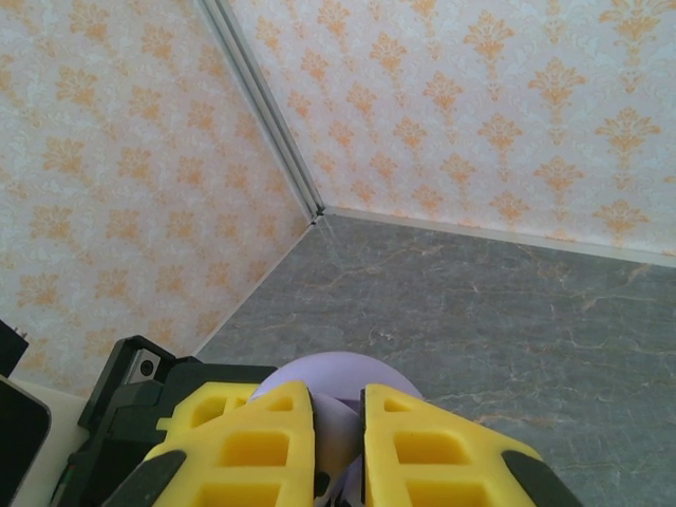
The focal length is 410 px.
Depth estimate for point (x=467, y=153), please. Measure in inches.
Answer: Depth: 23.8 inches.
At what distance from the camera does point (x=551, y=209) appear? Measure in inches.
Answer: The camera is 23.0 inches from point (x=551, y=209).
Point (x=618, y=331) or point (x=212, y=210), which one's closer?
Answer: Point (x=618, y=331), it seems.
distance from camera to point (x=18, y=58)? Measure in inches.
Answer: It's 20.1 inches away.
